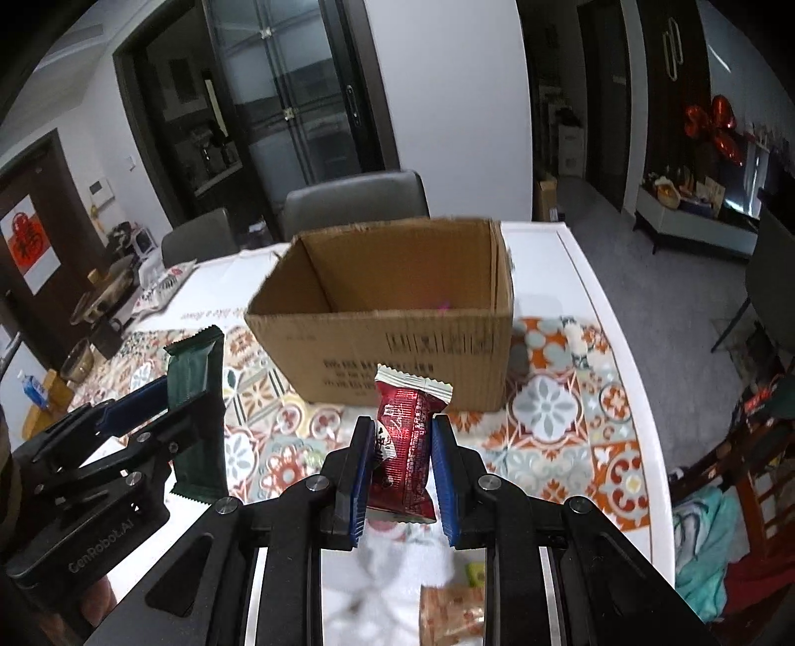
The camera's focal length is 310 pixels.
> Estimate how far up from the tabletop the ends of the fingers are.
about 17.5 centimetres
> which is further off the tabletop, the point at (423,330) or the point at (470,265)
the point at (423,330)
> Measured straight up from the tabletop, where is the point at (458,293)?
about 5.2 centimetres
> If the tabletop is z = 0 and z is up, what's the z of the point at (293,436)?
about 0.0 centimetres
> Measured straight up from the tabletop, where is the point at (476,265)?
about 9.4 centimetres
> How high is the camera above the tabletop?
about 29.3 centimetres
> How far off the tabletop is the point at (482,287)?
about 6.1 centimetres
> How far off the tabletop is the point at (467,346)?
about 11.8 centimetres
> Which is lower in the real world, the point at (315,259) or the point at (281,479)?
the point at (281,479)
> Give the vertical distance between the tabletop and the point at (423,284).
about 6.8 centimetres
